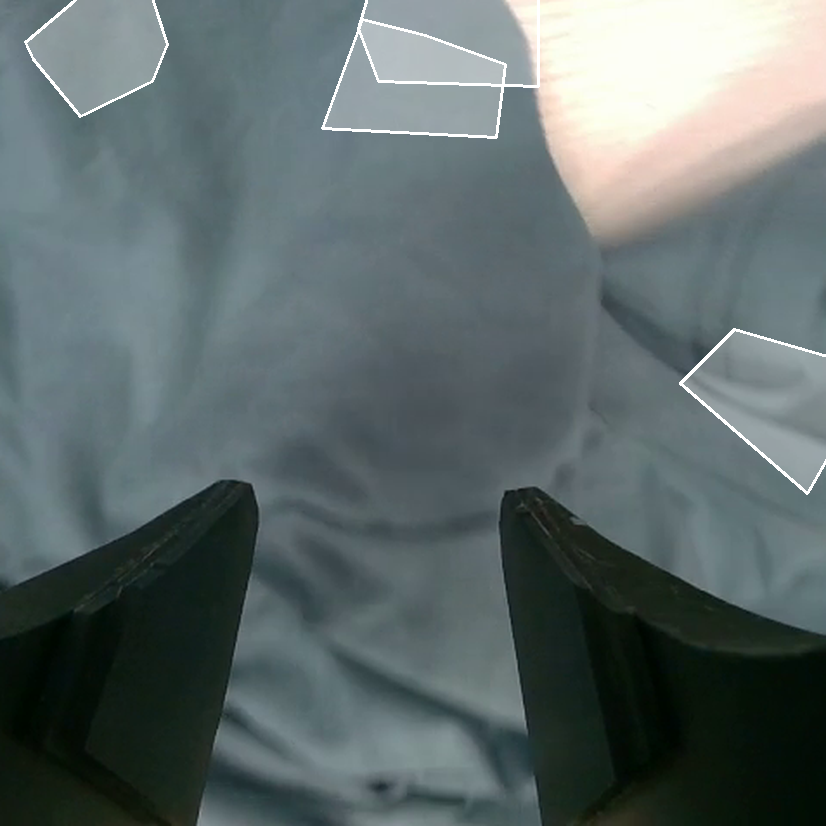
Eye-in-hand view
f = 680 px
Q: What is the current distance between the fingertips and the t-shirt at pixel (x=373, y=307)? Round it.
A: ~6 cm
